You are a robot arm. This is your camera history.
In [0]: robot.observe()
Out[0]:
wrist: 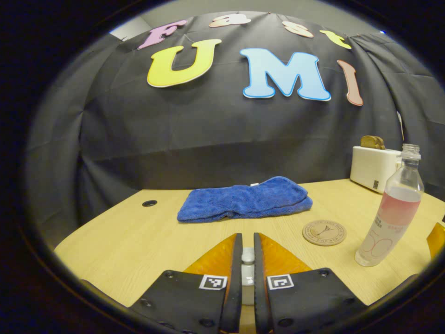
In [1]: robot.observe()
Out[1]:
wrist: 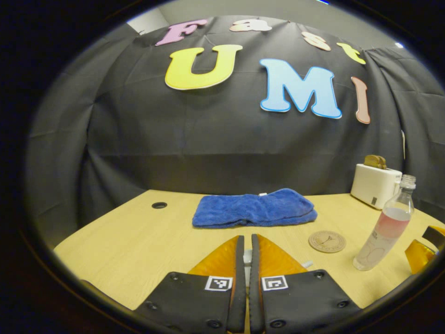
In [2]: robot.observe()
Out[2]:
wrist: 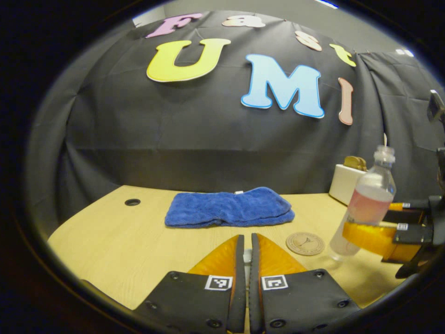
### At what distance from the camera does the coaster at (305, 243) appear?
roughly 251 millimetres

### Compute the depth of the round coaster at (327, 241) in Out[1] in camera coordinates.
roughly 233 millimetres

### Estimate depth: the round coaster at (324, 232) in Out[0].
roughly 214 millimetres

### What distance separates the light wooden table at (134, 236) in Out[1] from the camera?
roughly 286 millimetres

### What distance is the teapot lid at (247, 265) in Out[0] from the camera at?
roughly 81 millimetres

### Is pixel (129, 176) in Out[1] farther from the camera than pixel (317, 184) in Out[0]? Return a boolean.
true

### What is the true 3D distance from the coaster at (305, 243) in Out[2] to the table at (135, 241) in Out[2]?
roughly 381 millimetres

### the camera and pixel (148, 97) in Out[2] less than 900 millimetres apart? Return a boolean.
true

